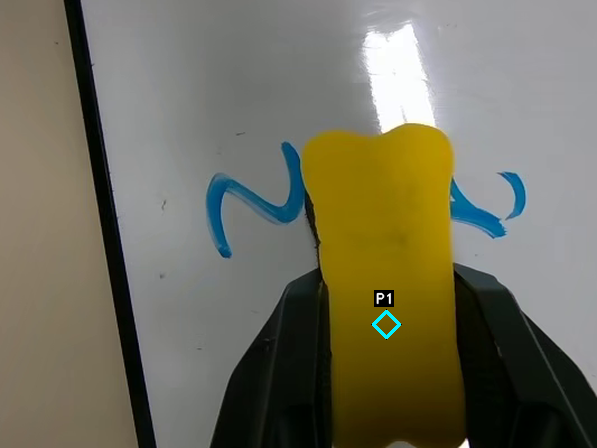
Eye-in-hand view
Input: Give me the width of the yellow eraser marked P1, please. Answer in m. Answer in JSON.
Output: {"estimate_m": 0.023}
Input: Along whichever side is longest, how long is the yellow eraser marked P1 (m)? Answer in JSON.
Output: {"estimate_m": 0.058}
